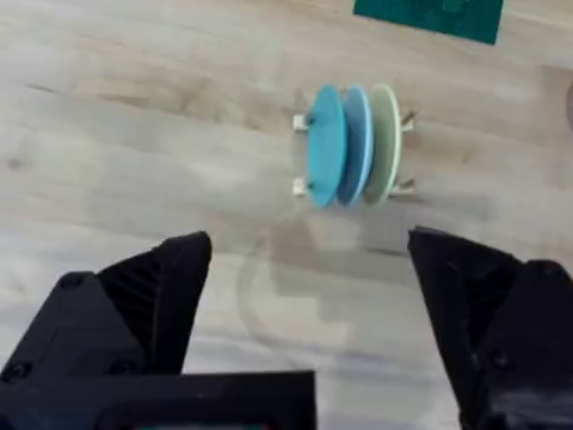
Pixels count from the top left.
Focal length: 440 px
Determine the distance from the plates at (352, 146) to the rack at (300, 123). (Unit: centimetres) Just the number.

8.9

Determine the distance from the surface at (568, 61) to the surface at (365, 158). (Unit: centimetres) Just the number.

29.8

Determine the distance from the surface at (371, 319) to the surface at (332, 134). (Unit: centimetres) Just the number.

21.3

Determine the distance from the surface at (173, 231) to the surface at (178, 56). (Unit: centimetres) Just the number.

18.6

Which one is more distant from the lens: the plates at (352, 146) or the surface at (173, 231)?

surface at (173, 231)

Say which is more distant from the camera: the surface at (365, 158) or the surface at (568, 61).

surface at (568, 61)

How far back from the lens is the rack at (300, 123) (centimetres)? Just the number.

45.2

